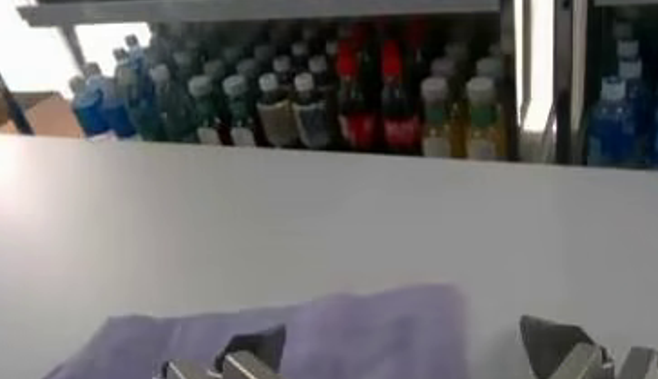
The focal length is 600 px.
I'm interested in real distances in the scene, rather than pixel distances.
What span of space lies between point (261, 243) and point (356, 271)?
0.183 feet

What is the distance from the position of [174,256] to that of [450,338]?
14.9 centimetres

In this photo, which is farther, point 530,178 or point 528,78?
point 528,78

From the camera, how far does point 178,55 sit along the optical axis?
1.165 m

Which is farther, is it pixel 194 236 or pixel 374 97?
pixel 374 97

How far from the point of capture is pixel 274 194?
331 millimetres

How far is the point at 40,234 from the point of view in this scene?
35.2 centimetres

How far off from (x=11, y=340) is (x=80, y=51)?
80.22 inches

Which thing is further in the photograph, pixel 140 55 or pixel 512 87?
pixel 140 55

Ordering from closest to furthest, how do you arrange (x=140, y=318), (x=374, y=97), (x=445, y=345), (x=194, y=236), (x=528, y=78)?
(x=445, y=345)
(x=140, y=318)
(x=194, y=236)
(x=528, y=78)
(x=374, y=97)

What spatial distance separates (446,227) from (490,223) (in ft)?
0.066

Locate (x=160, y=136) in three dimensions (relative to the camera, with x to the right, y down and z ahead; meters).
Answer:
(-0.317, -0.099, 1.186)

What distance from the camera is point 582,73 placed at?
71.5cm

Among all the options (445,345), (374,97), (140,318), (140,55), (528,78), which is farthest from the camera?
(140,55)

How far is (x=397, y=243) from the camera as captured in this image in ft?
0.900

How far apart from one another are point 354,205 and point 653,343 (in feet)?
0.505

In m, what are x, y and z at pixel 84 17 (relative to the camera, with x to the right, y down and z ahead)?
(-0.422, -0.298, 1.100)

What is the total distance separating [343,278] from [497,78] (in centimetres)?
69.3

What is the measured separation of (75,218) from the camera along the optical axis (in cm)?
35.8

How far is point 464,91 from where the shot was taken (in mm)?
898

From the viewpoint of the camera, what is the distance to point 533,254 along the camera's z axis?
24.9 centimetres

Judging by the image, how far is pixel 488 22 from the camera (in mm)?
992

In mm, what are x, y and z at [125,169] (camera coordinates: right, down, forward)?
(-126, -12, 393)
